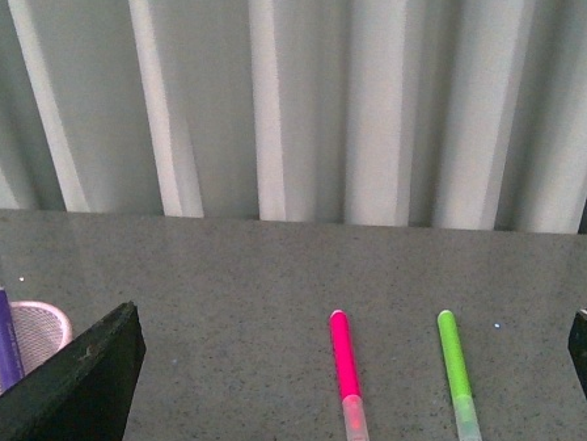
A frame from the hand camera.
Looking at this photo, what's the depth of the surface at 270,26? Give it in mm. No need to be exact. 514 millimetres
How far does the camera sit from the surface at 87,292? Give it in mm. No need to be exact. 544 millimetres
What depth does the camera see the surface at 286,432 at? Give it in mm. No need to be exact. 397 millimetres
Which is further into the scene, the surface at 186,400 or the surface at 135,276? The surface at 135,276
